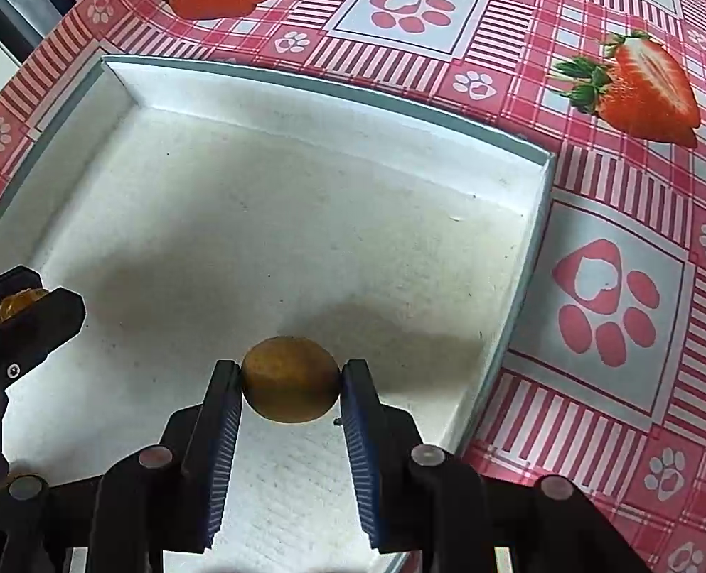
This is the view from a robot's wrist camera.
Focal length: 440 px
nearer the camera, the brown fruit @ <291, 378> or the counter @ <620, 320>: The brown fruit.
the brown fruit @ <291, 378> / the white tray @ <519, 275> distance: 6.7 cm.
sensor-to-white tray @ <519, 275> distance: 11.5 cm.
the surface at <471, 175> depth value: 14.6 cm.
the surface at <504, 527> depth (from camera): 7.1 cm.
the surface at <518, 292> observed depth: 11.1 cm.
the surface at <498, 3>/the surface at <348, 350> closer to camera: The surface at <348, 350>.
